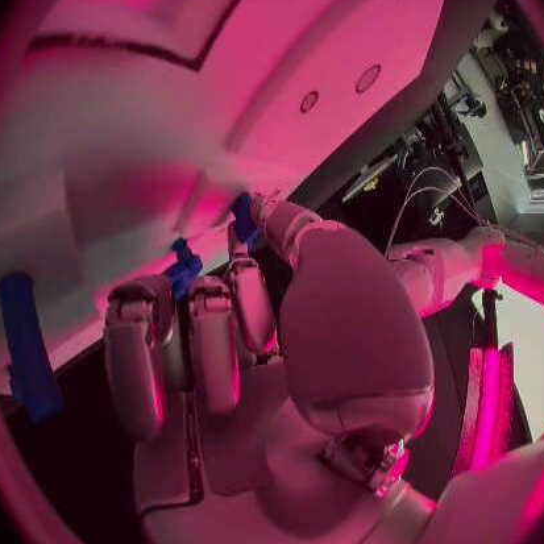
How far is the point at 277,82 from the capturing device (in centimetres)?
6.1

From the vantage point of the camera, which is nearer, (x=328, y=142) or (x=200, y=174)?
(x=200, y=174)

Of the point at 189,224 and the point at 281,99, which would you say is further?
the point at 189,224

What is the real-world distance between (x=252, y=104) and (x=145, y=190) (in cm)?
5.9

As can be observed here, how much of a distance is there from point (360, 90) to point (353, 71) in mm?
28

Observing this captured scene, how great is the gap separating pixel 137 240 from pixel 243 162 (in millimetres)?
78

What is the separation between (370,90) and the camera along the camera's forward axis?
0.098 meters

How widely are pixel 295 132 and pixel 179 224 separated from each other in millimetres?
95

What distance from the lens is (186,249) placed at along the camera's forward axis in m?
0.138

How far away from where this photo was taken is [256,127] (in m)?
0.077

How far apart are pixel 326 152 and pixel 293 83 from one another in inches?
4.92

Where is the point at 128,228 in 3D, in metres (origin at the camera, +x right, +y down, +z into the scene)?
(-0.079, -0.018, 0.078)

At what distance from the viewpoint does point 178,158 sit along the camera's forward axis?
6.8 cm

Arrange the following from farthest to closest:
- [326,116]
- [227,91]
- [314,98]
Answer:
[326,116] → [314,98] → [227,91]

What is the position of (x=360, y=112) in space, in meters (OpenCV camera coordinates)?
(0.082, -0.120, 0.127)

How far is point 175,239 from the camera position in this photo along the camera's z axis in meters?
0.132

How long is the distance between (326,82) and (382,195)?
2516mm

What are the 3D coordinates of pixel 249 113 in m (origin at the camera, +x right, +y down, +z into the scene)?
(-0.012, -0.060, 0.071)

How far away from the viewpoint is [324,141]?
0.475 feet

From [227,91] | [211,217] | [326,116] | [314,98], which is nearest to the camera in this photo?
[227,91]

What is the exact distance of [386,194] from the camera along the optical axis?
1965 millimetres

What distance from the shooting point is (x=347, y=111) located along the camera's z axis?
11.2 centimetres

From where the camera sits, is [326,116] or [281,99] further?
[326,116]
